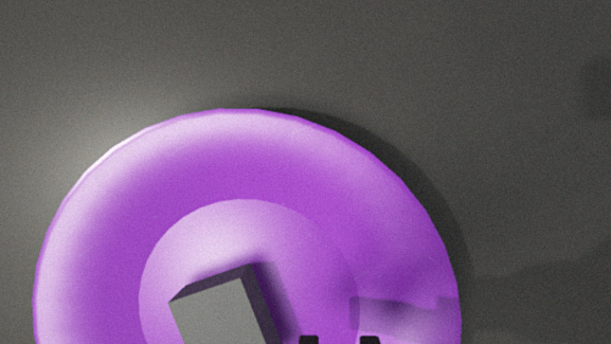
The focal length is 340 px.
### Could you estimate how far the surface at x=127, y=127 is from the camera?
18.5 centimetres

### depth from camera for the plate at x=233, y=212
18.1 centimetres

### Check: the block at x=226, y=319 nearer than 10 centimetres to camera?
No

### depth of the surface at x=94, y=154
18.8 centimetres

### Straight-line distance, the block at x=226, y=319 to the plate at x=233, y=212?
5.2 centimetres

